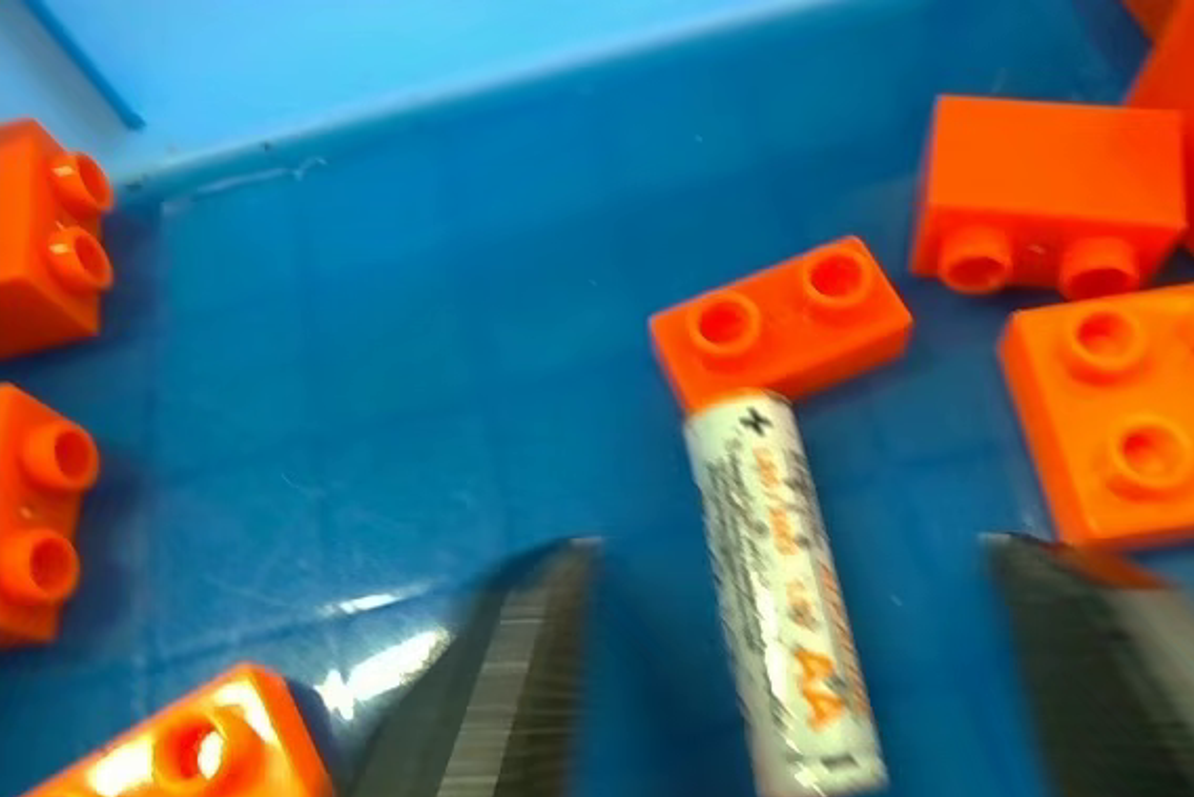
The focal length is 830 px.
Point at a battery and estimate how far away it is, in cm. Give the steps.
Location: (783, 610)
Endpoints: (722, 614), (838, 584)
Size in pixels = sqrt((838 - 722)^2 + (614 - 584)^2) = 120 px
True size: about 1.5 cm
Distance from the camera = focal length * true size / size in pixels = 830 * 1.5 / 120 = 10.4 cm
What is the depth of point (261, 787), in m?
0.096
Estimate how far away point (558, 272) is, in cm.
13.5
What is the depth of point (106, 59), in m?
0.135
